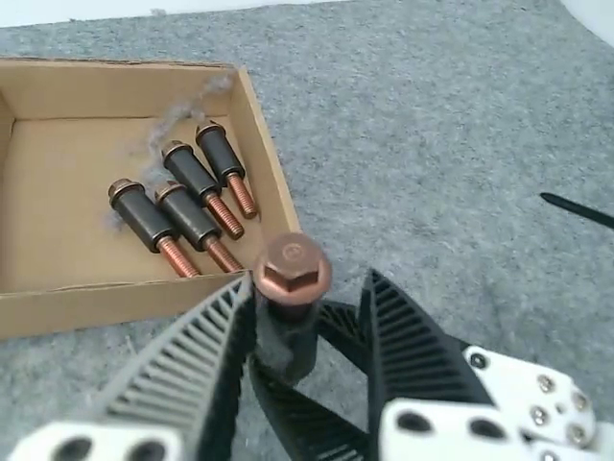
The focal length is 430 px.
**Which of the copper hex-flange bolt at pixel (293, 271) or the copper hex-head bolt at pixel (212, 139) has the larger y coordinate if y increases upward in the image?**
The copper hex-head bolt

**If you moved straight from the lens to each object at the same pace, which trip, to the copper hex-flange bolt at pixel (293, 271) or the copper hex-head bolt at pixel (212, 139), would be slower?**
The copper hex-head bolt

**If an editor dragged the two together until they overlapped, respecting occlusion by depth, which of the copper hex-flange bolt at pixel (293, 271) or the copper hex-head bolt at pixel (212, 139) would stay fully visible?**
The copper hex-flange bolt

